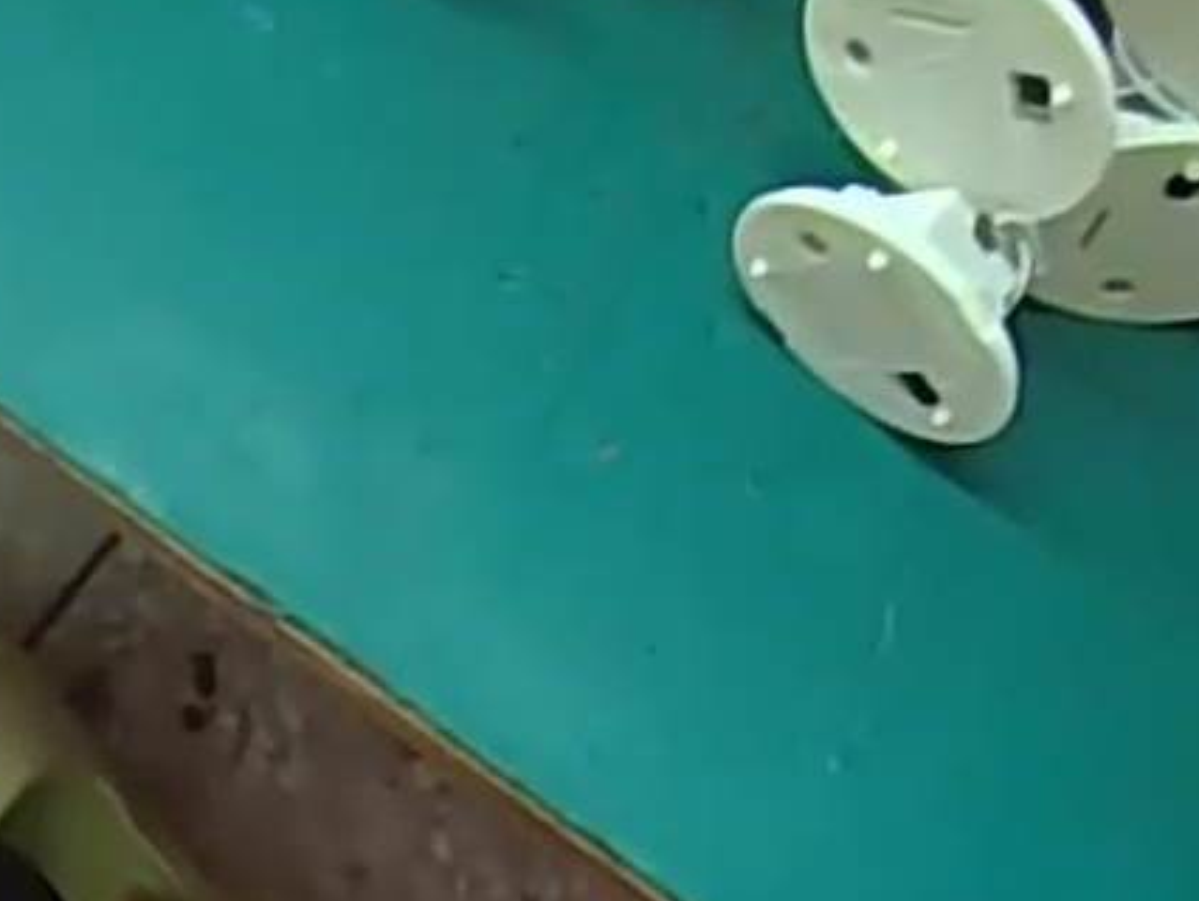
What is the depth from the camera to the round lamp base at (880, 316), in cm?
26.3
